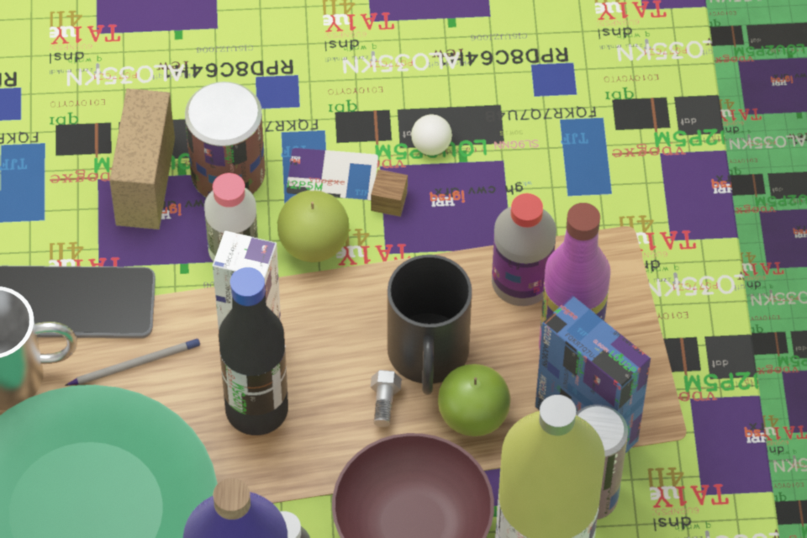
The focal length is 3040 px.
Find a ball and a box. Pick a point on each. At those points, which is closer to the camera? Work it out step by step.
Ball: at (431, 134), depth ≈ 298.9 cm
Box: at (592, 365), depth ≈ 271.6 cm
Comparison: 271.6 < 298.9
Answer: box
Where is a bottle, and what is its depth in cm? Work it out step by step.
Location: (551, 475)
Opposite edges: (501, 464), (603, 472)
Size in pixels = sqrt((603 - 501)^2 + (472 - 464)^2) = 102 px
Actual size ≈ 8.6 cm
Distance from the camera = focal length * actual size / size in pixels = 3040 * 8.6 / 102 = 256.3 cm
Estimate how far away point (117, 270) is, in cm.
293.7
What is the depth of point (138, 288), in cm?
292.6
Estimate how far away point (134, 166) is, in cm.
291.2
